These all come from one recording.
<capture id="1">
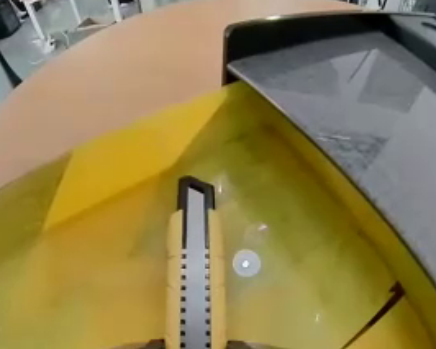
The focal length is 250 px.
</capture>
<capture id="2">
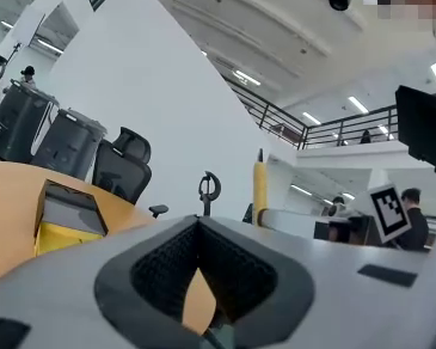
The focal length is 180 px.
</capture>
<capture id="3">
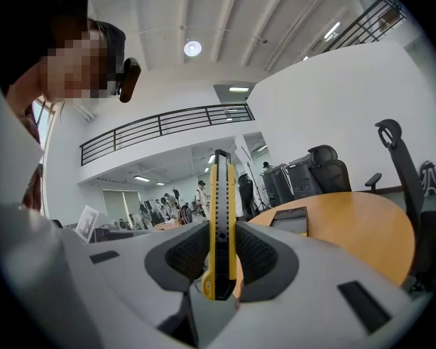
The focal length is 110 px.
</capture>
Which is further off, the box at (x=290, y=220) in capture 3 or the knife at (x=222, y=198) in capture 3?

box

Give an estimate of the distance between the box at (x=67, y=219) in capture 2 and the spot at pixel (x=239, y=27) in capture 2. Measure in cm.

687.7

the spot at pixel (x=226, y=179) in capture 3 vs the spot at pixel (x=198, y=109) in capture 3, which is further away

spot at pixel (x=198, y=109) in capture 3

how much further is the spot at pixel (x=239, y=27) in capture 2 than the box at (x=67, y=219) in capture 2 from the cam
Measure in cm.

439.4

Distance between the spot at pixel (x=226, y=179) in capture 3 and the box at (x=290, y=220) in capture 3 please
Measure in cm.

62.8

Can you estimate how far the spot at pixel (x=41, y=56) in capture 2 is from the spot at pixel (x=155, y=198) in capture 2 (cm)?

566.0

